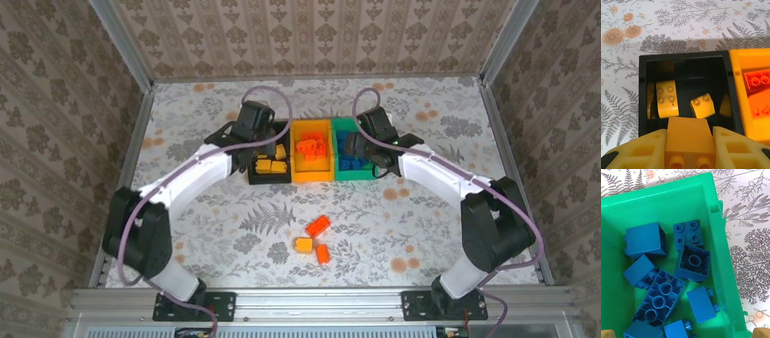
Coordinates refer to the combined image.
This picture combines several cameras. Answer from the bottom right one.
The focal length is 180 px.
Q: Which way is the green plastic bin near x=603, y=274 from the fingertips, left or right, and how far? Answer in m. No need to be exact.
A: left 0.07
